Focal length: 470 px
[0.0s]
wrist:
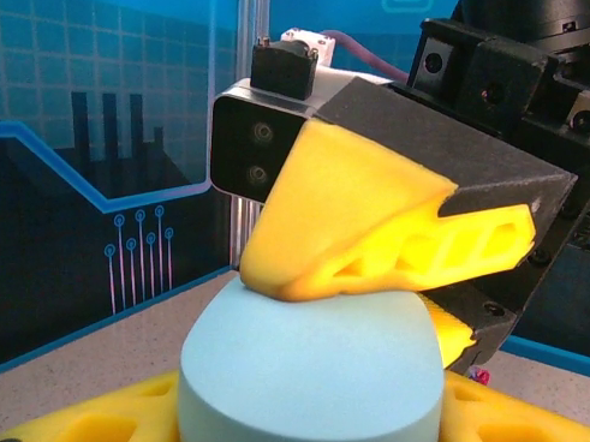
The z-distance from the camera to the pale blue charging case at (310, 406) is 59 mm.
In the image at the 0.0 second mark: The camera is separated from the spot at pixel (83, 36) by 560 mm.
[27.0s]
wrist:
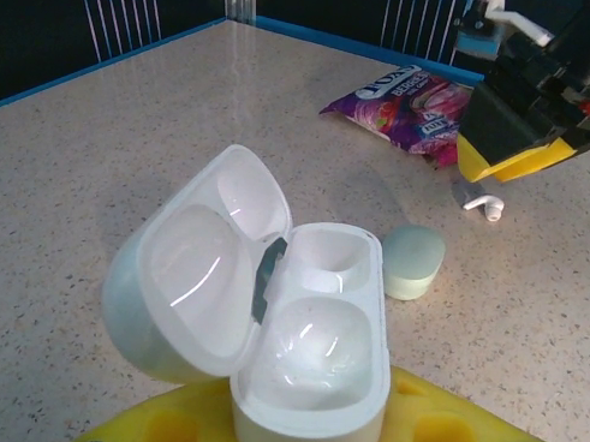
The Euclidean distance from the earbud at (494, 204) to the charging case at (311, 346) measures 359 mm.
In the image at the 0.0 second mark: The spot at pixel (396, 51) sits 690 mm from the camera.
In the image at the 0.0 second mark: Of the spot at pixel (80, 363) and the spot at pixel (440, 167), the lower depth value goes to the spot at pixel (440, 167).
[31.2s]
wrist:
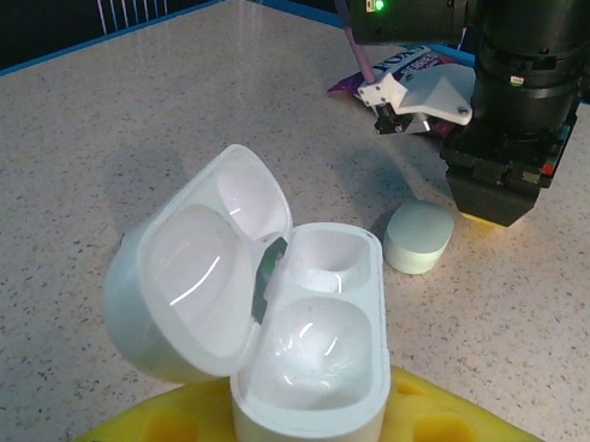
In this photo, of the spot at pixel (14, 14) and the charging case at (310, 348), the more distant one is the spot at pixel (14, 14).
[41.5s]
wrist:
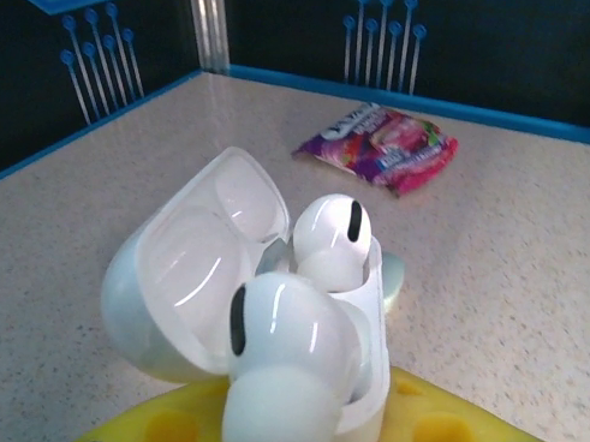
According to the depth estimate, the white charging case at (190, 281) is 60 mm from the camera.
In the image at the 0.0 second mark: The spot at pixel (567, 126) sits 118 mm from the camera.
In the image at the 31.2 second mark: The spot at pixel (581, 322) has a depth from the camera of 294 mm.
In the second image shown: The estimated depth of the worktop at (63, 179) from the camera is 397 mm.
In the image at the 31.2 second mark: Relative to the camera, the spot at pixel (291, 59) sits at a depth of 570 mm.
